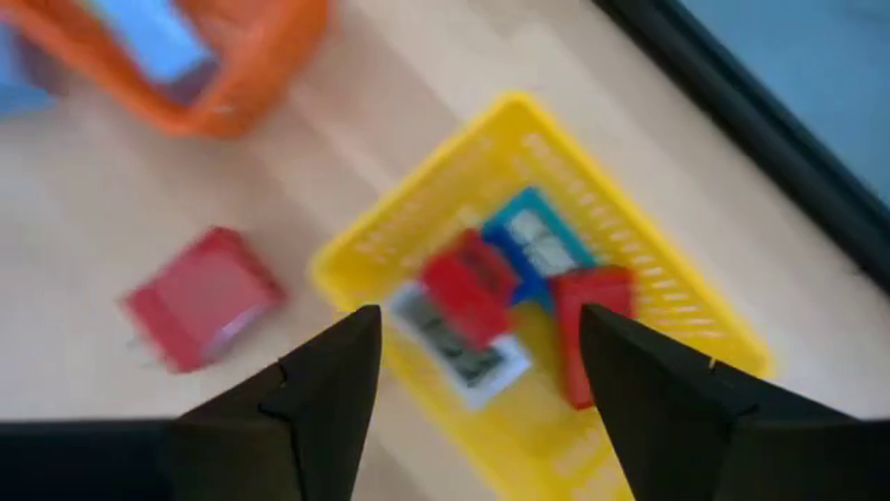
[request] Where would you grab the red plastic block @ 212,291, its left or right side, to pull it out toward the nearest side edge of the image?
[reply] left
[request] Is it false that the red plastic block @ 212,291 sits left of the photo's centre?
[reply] no
